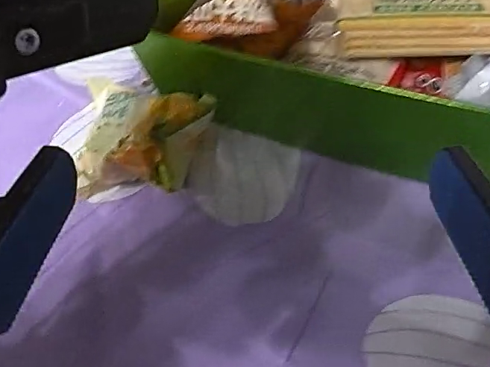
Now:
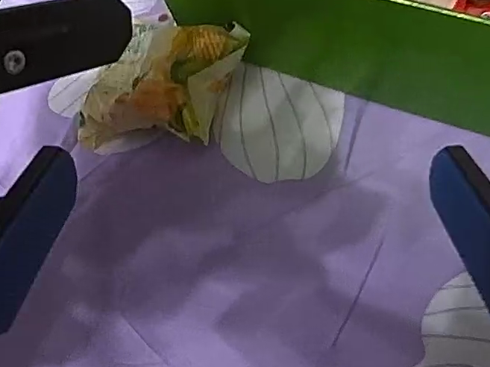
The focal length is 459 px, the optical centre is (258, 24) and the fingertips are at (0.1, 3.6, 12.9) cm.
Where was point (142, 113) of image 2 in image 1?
[127, 168]
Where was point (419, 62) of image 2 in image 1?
[359, 126]
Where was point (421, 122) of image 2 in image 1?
[365, 172]
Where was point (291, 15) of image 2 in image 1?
[250, 87]
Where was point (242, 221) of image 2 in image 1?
[211, 258]
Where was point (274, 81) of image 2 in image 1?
[239, 140]
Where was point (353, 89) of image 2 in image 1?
[306, 146]
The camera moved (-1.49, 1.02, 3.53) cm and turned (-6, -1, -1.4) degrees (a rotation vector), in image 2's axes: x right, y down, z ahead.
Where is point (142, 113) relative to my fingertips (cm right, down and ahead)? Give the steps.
Same point in image 1: (127, 168)
Lens distortion: too large to triangulate
Estimated depth ~ 19.0 cm
Right of the camera ~ -5.0 cm
Down from the camera ~ 3.8 cm
Offset = (right, down, depth) - fingertips = (-5.0, 3.8, 19.0) - (0.1, 3.6, 12.9) = (-5.1, 0.2, 6.1) cm
Between the fingers? no
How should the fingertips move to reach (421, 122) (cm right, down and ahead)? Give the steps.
Same point in image 1: (365, 172)
Lens distortion: large, but it mostly cancels out here
Without the rotation = (365, 172) rotated by (6, 1, 1.4) degrees = (367, 124)
Parallax in x = 367 - 421 = -54 px
Pixels from centre = 367 - 258 = 109 px
Depth = (focal length * move right - pixels from centre * move ahead) / parallax = (459 * (-1.49) - 109 * 3.53) / (-54) = (-683.91 - 384.77) / (-54) = -1068.68 / (-54) = 19.8 cm
Right of the camera ~ 7.4 cm
Down from the camera ~ 4.5 cm
Offset = (right, down, depth) - fingertips = (7.4, 4.5, 19.8) - (0.1, 3.6, 12.9) = (7.3, 0.9, 6.9) cm
Between the fingers? no
